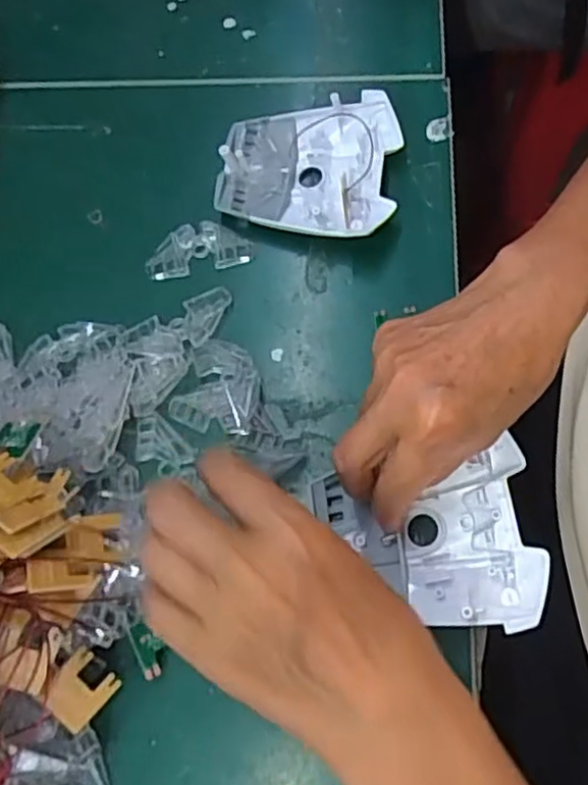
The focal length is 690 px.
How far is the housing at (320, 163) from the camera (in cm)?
43.6
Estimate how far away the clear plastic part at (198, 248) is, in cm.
42.6
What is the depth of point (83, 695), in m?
0.304
